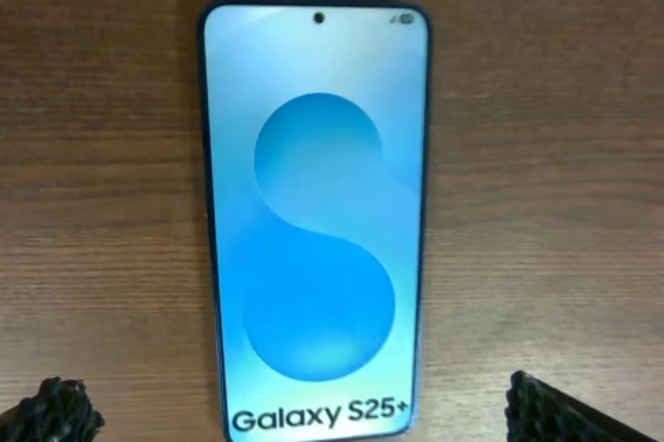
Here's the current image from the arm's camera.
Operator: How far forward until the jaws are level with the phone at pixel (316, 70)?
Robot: That'd be 8.3 centimeters.
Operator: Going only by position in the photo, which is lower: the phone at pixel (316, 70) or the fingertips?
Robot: The fingertips are lower in the photo.
